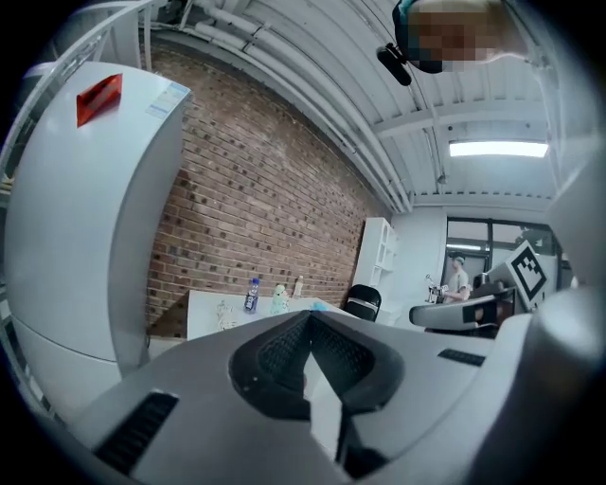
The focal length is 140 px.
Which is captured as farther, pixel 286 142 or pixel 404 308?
pixel 404 308

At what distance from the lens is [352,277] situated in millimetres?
1953

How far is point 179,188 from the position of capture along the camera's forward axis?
0.66 meters

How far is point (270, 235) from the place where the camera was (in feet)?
3.61

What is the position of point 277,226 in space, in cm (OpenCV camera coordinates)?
(-22.1, -13.1, 113.5)

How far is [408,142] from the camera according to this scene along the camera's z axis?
1409 mm

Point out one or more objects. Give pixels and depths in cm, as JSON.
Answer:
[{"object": "desk", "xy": [237, 312], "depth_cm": 71.8}]

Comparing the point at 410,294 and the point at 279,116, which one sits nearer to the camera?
the point at 279,116

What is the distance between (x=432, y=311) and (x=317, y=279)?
1.40 metres

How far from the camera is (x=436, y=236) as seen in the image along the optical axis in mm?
2104

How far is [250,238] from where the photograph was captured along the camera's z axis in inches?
39.31

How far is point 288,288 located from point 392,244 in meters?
1.80

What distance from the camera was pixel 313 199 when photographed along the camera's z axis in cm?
135.3

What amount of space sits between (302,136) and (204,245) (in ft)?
4.15

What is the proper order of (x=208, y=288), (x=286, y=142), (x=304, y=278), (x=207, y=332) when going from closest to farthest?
(x=207, y=332)
(x=208, y=288)
(x=286, y=142)
(x=304, y=278)

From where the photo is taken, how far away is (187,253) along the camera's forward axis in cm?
73.4

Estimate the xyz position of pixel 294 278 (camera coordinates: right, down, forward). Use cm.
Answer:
(-10.4, 32.1, 128.9)

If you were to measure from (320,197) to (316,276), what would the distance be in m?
0.81
